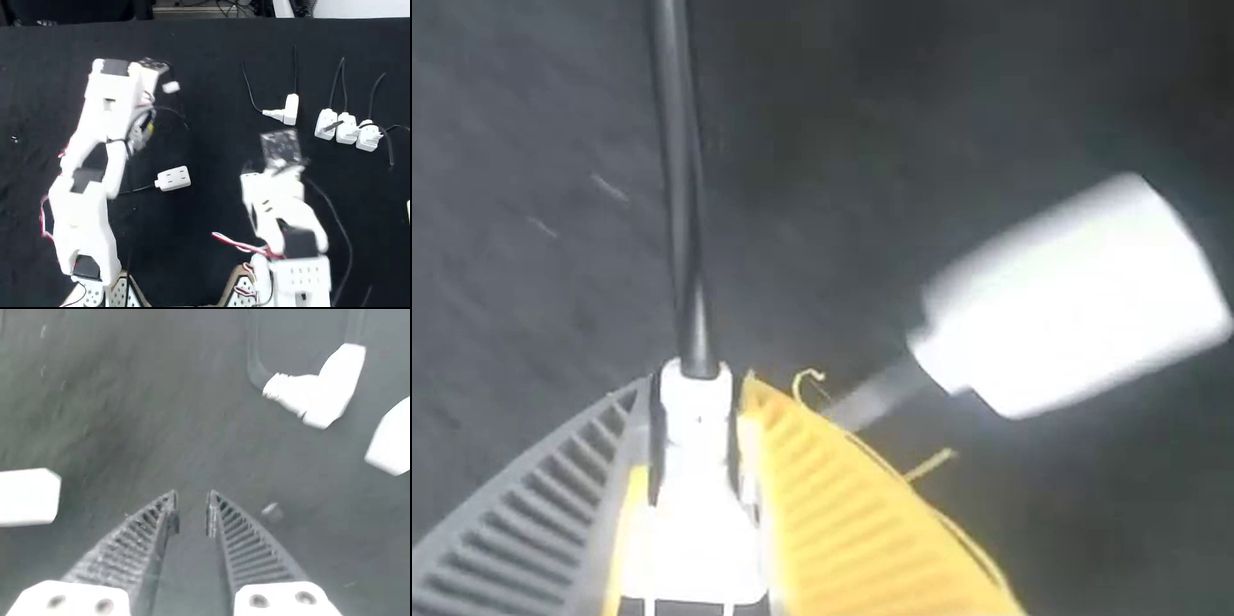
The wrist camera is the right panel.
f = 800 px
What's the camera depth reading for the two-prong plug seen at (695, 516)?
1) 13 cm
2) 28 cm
1
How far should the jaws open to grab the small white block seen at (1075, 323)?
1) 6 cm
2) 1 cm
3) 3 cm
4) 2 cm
1
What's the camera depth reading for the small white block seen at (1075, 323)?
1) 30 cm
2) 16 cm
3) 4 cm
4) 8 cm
2
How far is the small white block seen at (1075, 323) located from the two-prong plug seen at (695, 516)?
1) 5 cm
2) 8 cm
2
